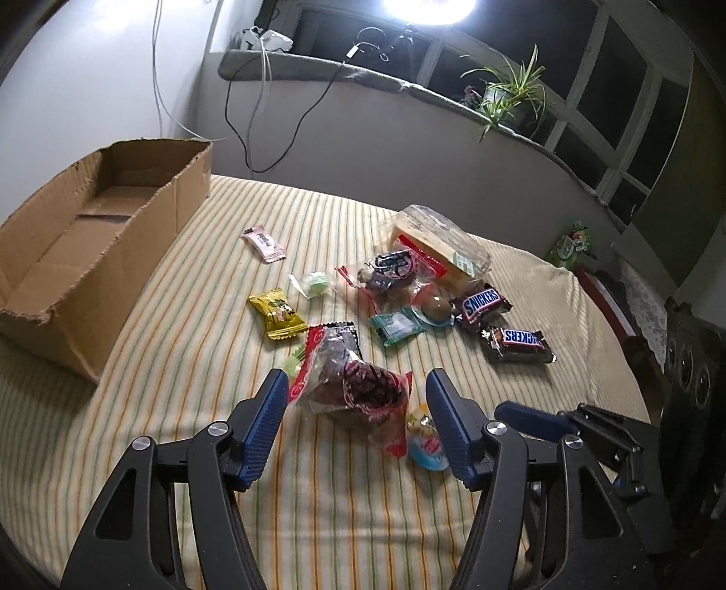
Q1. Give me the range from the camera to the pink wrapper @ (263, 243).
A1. 9.2 inches

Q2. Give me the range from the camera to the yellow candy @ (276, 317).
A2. 7.0 inches

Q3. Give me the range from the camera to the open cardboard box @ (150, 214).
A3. 5.7 inches

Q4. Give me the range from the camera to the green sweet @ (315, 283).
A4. 8.4 inches

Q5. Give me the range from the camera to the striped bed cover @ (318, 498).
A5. 4.5 inches

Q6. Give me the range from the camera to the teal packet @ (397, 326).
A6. 8.3 inches

